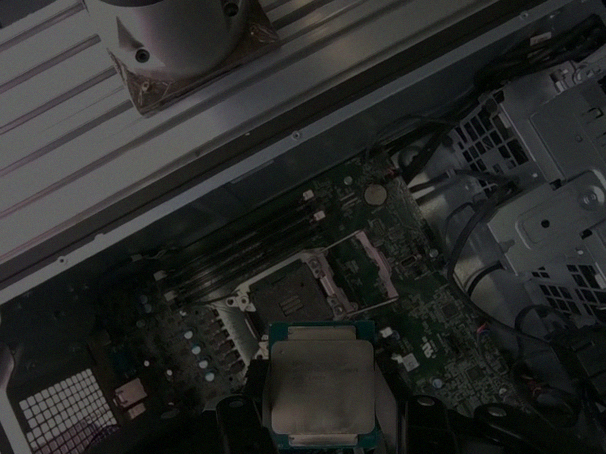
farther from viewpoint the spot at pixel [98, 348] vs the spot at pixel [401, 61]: The spot at pixel [98, 348].
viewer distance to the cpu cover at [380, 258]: 33.2 cm.
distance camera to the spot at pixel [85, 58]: 38.5 cm.
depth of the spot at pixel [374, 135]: 31.3 cm.
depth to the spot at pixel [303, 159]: 27.0 cm.
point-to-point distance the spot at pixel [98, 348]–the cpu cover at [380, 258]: 25.4 cm.
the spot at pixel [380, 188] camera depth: 33.7 cm.
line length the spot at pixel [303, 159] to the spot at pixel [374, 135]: 7.9 cm.
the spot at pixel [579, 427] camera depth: 31.1 cm.
